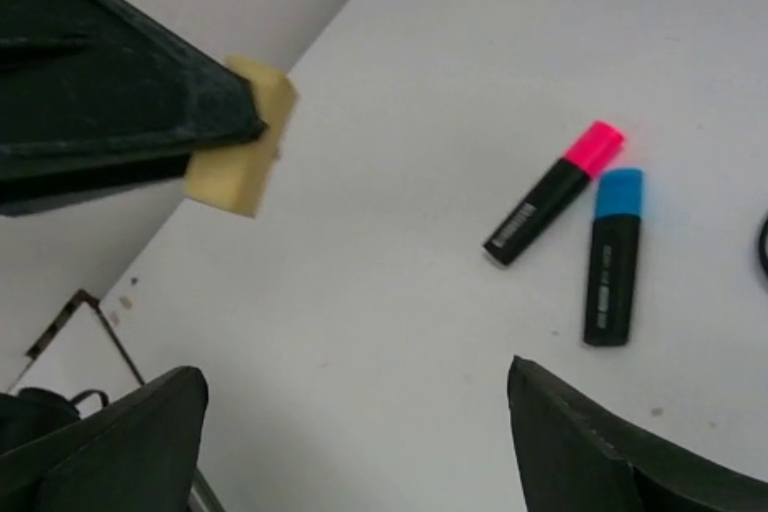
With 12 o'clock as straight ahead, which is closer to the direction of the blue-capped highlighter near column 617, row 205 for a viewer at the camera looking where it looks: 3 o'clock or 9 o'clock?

3 o'clock

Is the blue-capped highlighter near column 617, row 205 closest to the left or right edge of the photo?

Right

